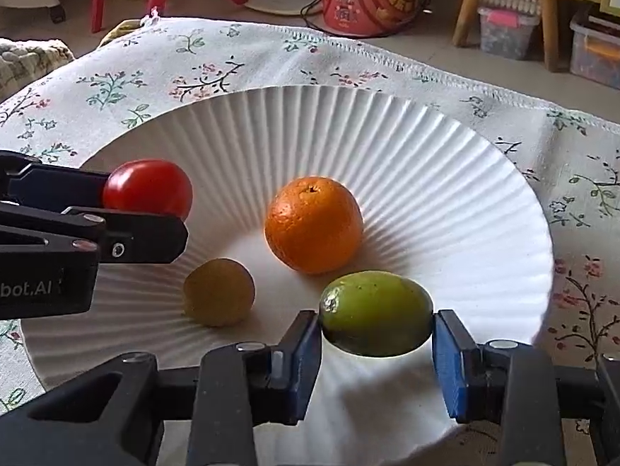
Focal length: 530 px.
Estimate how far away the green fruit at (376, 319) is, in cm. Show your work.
Real size ≈ 2.3 cm
Endpoints: (376, 270), (376, 356)
Apparent size = 356 - 270 = 86 px
Depth = focal length * real size / apparent size = 530 * 2.3 / 86 = 14.2 cm
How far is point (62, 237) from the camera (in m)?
0.122
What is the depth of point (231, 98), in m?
0.271
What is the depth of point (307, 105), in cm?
27.4
